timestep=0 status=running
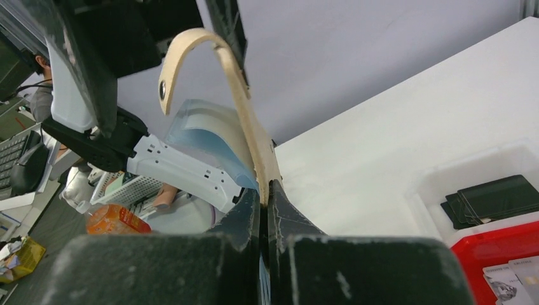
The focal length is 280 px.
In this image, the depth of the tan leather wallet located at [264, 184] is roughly 12 cm.
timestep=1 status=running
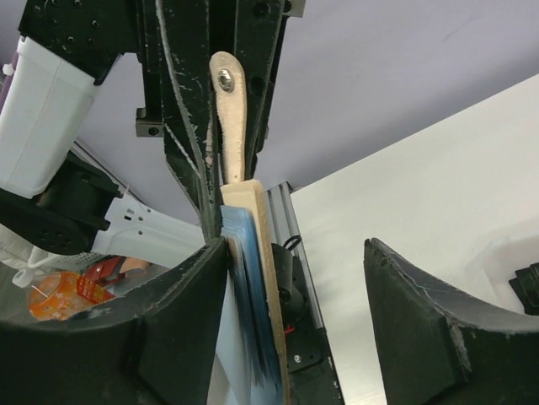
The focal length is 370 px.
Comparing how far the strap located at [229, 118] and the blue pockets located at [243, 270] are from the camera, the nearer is the blue pockets.
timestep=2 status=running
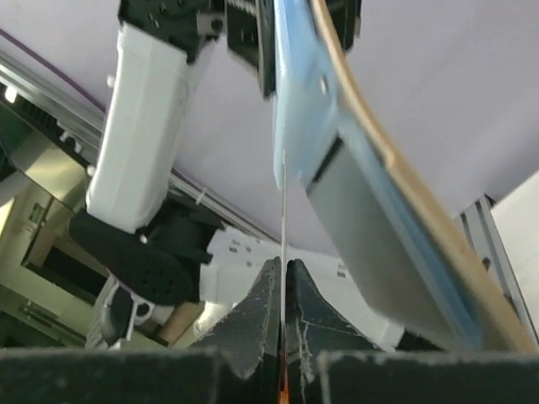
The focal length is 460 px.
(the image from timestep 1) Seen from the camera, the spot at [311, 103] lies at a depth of 70 cm.
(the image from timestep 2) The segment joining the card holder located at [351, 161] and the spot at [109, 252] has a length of 35 cm.
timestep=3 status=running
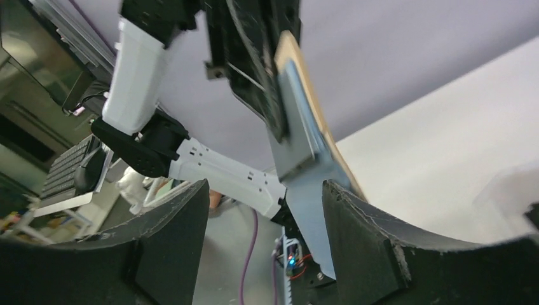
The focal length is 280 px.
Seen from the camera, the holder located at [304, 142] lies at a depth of 16 cm.
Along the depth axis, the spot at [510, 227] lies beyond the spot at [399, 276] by 28 cm.
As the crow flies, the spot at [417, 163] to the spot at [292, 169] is 46 cm.
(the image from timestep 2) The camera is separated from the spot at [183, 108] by 36 cm.
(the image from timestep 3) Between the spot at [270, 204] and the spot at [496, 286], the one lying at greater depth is the spot at [270, 204].
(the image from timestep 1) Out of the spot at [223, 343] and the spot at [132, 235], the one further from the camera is the spot at [132, 235].
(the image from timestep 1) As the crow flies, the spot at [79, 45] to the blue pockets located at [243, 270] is 21 cm.
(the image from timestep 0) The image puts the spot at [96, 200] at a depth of 92 cm.
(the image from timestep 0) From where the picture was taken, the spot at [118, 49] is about 20 cm away.
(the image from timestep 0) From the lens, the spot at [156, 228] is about 81 cm away.
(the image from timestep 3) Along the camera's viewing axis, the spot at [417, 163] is 54 cm out.
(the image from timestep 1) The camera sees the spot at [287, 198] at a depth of 78 cm.
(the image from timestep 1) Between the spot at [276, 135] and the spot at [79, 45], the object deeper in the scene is the spot at [276, 135].
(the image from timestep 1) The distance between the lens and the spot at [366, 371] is 48 cm.
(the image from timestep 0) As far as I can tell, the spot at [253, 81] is 72 cm from the camera.
